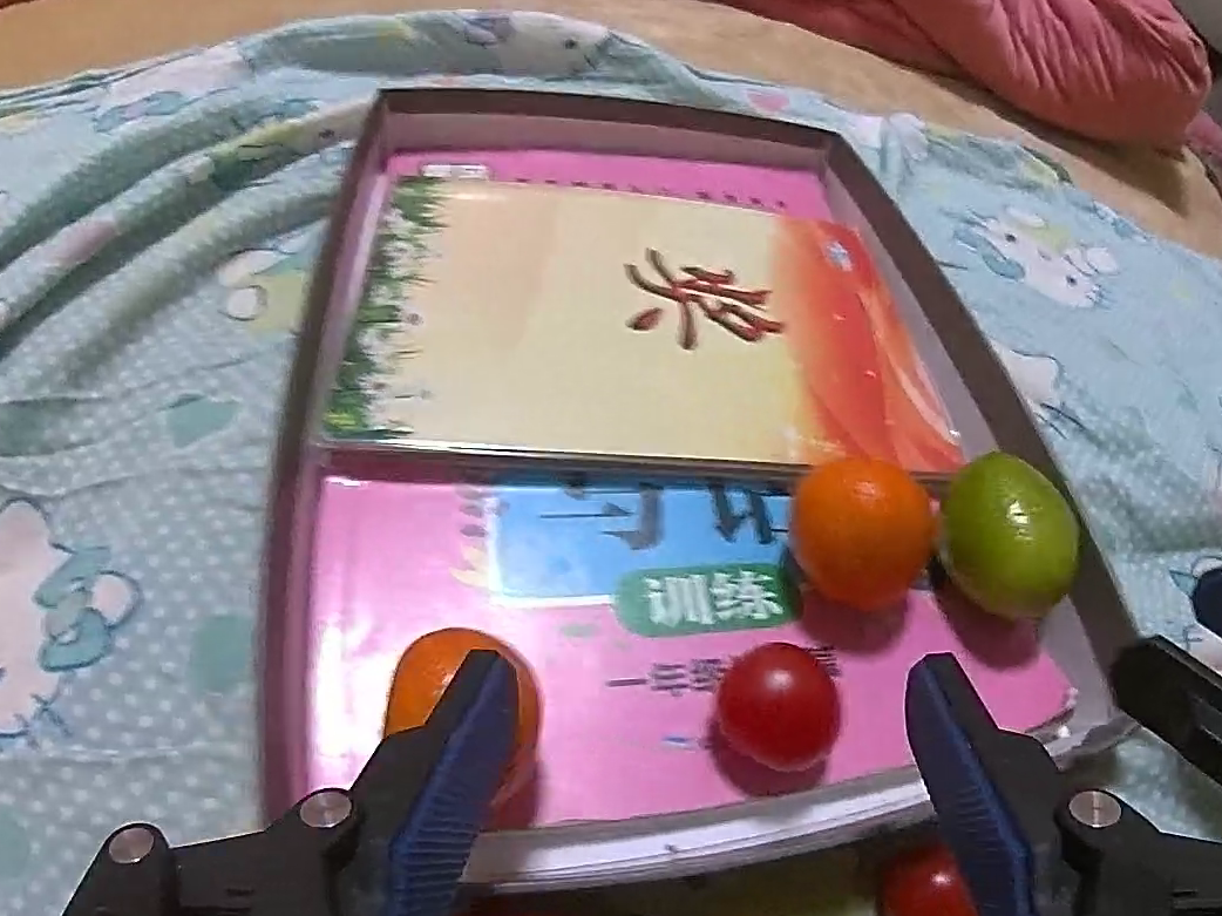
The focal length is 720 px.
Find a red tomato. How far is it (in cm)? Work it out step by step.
Location: (778, 707)
Edges: (754, 758), (807, 651)
Span in pixels = √((807 - 754)² + (758 - 651)²) = 119 px
Real span ≈ 2.7 cm
Depth = focal length × real span / span in pixels = 720 × 2.7 / 119 = 16.3 cm
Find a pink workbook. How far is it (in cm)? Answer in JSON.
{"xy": [406, 602], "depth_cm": 16.7}
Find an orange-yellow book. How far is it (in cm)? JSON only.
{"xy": [605, 332], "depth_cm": 22.9}
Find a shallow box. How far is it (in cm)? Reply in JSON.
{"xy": [1004, 426], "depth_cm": 24.5}
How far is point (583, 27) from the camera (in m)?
0.342
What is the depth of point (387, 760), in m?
0.085
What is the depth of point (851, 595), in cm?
18.8
